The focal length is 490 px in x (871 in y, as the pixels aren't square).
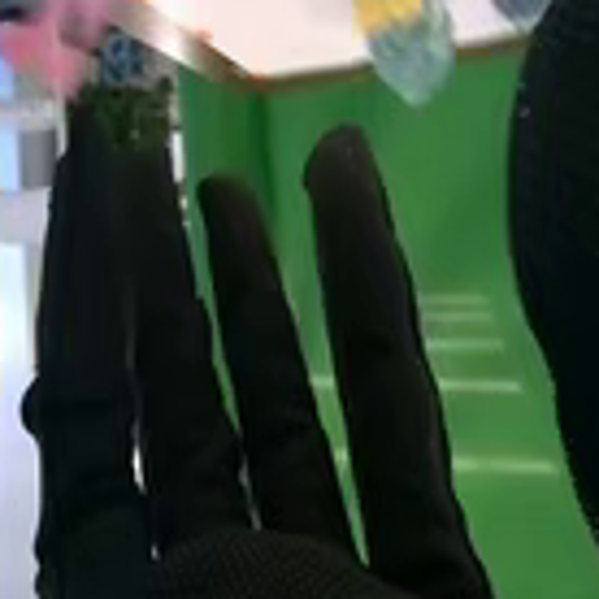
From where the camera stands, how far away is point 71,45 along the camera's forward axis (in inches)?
5.88

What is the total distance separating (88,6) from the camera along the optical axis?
14.8 cm

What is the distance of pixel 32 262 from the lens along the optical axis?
103.04 inches

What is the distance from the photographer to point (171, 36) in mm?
291

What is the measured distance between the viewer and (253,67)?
1.234 feet

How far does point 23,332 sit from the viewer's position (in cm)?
264.5
